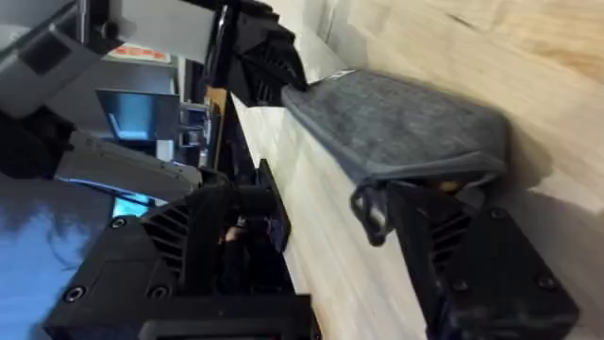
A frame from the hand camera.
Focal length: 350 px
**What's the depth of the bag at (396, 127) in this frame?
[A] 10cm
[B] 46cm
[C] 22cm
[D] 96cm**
[C] 22cm

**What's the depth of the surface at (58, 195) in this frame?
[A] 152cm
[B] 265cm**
[B] 265cm

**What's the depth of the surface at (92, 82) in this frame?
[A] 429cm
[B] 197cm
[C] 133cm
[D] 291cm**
[D] 291cm

